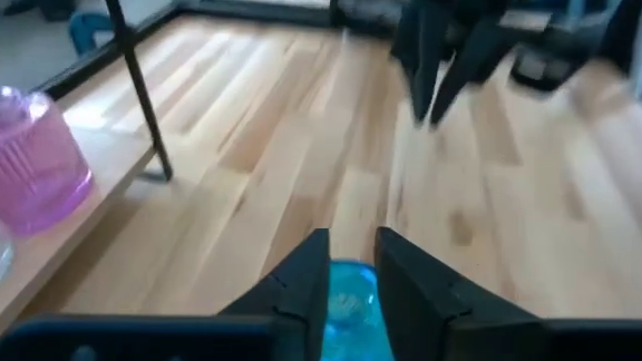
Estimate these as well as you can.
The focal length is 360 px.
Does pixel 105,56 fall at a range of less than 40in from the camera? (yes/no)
Yes
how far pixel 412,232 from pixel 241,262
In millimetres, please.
143mm
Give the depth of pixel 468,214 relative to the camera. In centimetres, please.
32.0cm
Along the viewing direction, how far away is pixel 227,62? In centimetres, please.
52.9cm
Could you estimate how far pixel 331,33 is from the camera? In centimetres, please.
61.1cm
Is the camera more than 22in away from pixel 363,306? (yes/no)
No
